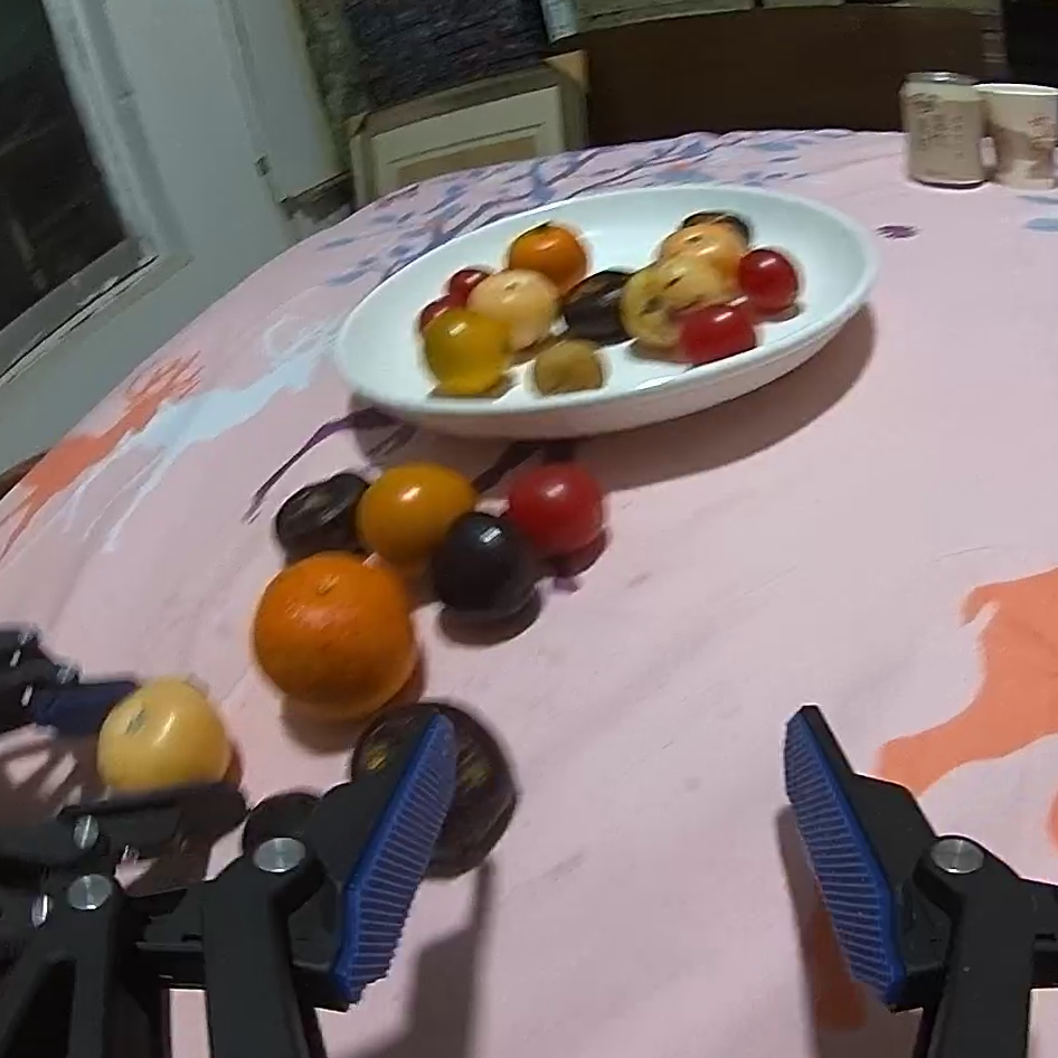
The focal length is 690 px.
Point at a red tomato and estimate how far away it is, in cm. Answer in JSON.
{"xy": [551, 503], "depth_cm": 20.3}
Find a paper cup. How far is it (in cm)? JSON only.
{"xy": [1023, 114], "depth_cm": 38.1}
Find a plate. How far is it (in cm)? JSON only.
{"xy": [620, 225], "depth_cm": 39.4}
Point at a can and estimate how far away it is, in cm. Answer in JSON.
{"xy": [943, 110], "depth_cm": 39.8}
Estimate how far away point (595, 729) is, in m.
0.168
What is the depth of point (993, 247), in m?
0.343
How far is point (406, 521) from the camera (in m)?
0.199
